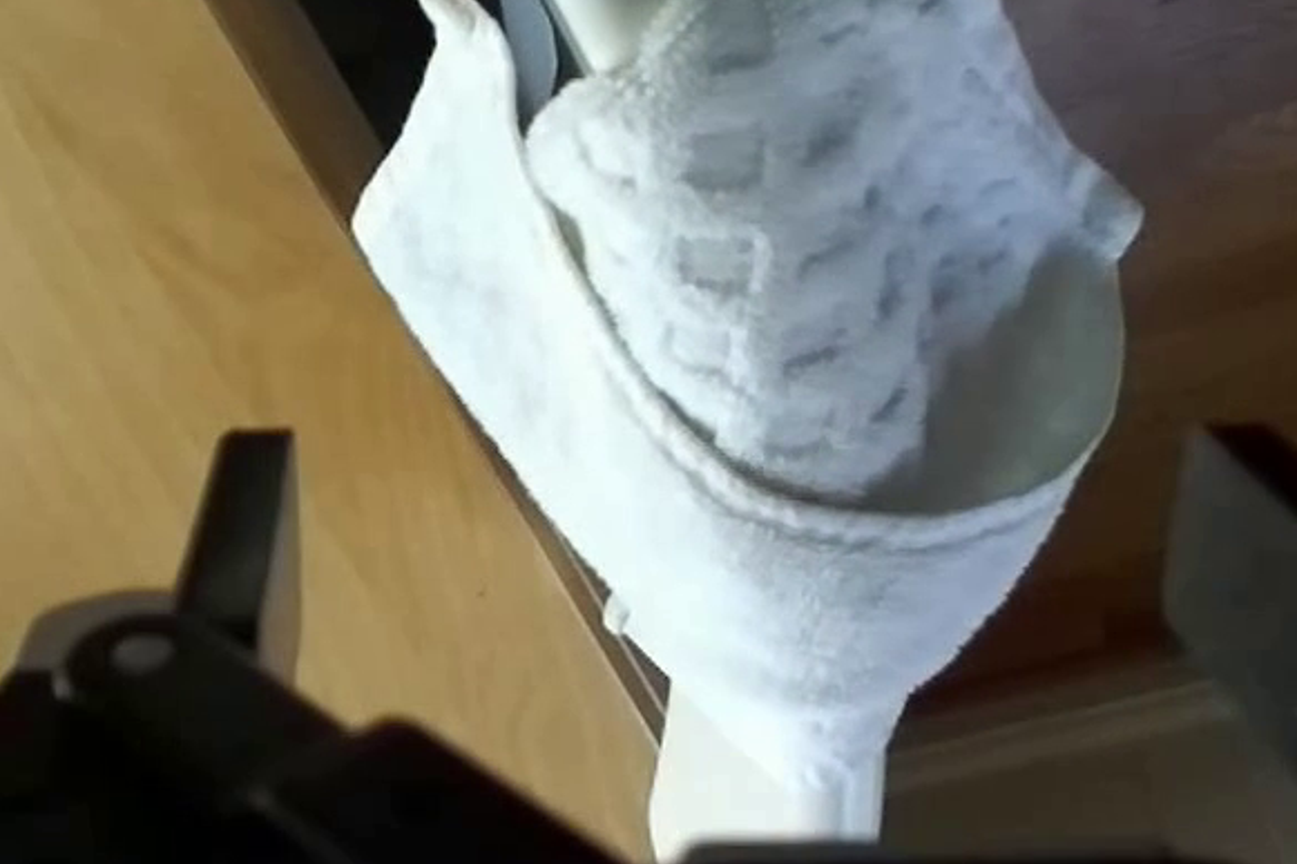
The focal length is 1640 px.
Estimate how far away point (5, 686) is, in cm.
11.9
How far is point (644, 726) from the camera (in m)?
0.58
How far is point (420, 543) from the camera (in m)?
0.54
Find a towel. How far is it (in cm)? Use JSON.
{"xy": [757, 282], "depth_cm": 25.9}
